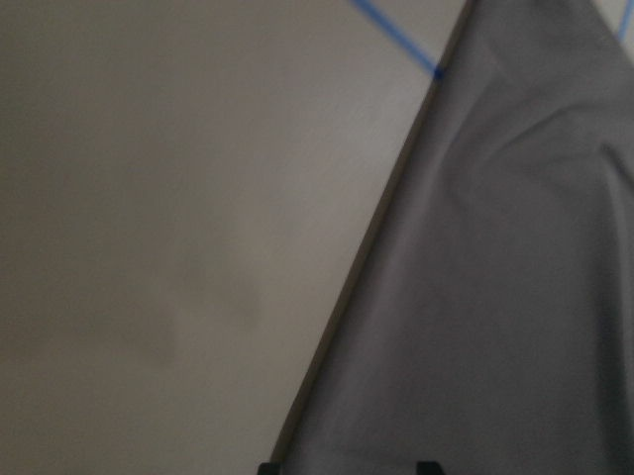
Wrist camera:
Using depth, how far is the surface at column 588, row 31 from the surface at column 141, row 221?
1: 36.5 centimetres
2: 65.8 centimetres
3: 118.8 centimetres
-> 1
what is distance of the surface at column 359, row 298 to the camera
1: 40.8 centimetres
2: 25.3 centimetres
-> 2
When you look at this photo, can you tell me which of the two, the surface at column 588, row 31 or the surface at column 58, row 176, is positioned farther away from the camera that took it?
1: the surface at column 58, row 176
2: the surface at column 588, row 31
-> 2
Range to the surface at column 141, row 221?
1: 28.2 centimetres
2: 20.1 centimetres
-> 2
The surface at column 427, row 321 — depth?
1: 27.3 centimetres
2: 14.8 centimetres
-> 1
